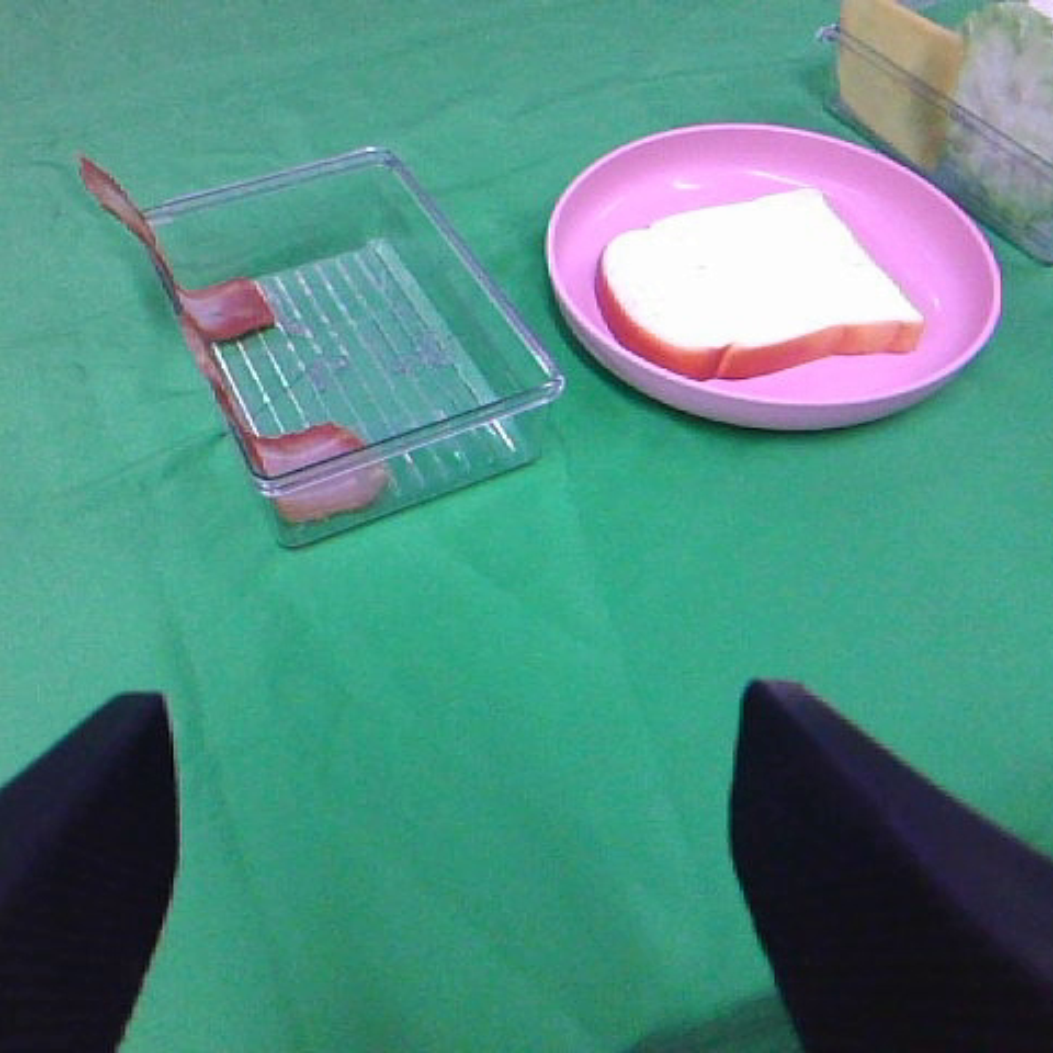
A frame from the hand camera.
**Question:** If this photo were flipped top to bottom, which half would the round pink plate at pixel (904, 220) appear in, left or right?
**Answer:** Right.

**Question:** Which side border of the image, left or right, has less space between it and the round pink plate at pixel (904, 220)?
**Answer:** Right.

